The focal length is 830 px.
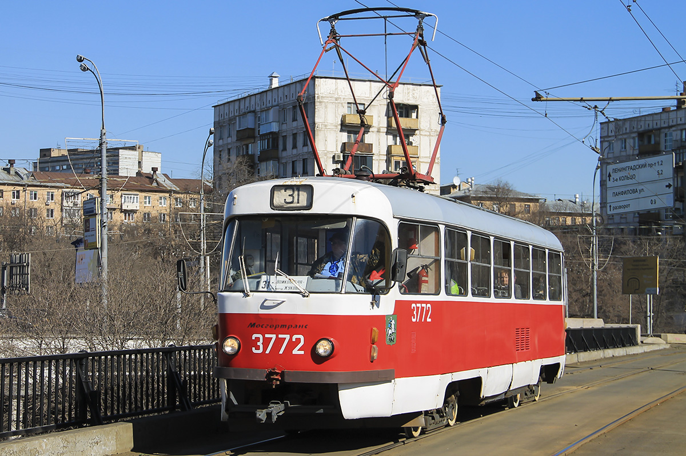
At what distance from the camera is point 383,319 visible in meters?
8.69

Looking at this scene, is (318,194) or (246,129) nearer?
(318,194)

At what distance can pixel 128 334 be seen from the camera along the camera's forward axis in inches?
617

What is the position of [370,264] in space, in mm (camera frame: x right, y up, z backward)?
(286, -389, -8711)

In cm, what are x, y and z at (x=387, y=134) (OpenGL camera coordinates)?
(371, 777, -6825)

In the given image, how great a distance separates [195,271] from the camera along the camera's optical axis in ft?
74.7

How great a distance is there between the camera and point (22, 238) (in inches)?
2505

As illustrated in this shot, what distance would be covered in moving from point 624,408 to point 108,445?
8455mm

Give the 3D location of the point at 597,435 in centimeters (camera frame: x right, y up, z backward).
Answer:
(319, -260, -1036)

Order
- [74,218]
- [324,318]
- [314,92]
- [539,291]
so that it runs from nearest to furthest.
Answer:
[324,318] < [539,291] < [314,92] < [74,218]

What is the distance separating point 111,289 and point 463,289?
8758mm

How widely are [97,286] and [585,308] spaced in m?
56.4

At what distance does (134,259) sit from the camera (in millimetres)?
25922

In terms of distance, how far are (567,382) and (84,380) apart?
12.4m

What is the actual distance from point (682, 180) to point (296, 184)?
72464 mm

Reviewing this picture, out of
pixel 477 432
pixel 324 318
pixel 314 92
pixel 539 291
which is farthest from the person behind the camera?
pixel 314 92

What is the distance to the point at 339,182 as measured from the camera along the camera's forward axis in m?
8.91

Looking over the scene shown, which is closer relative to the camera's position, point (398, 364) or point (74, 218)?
point (398, 364)

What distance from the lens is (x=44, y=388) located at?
28.7ft

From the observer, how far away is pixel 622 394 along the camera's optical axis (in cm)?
1577

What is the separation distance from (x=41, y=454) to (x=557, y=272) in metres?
9.90

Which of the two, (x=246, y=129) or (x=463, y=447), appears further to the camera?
(x=246, y=129)

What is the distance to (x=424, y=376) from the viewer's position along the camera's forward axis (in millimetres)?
9336
